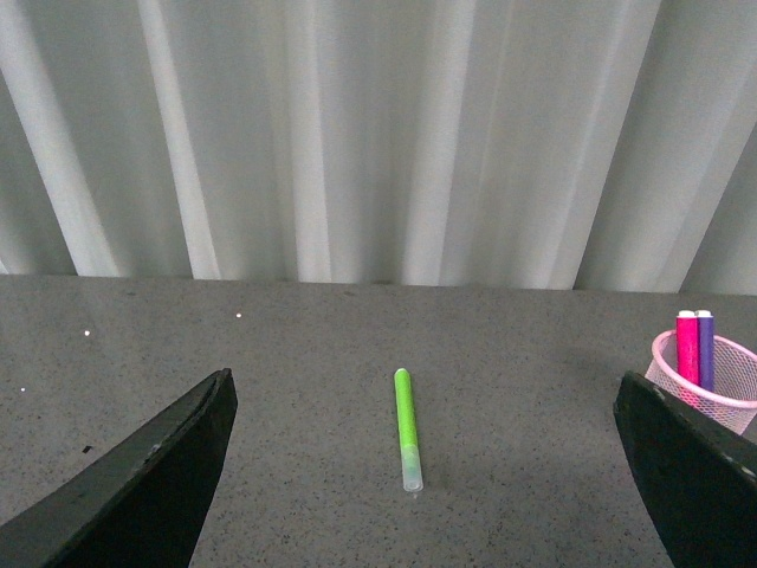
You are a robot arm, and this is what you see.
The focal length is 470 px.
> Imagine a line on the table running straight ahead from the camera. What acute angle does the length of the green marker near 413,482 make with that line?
4 degrees
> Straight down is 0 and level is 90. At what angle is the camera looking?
60 degrees
